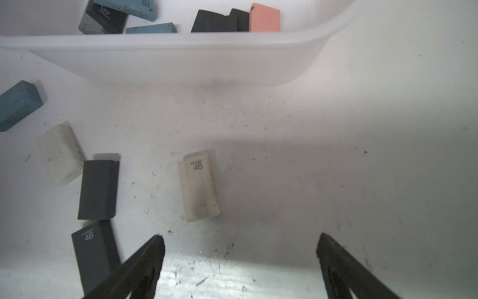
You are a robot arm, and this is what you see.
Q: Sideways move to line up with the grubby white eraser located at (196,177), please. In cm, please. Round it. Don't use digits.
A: three centimetres left
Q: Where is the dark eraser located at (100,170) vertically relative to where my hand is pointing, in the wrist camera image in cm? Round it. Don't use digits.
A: one centimetre up
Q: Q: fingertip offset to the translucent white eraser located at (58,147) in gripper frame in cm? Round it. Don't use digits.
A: sixteen centimetres left; two centimetres up; six centimetres forward
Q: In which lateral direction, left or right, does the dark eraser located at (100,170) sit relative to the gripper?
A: left
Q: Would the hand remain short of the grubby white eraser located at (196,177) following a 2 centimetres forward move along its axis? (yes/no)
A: yes
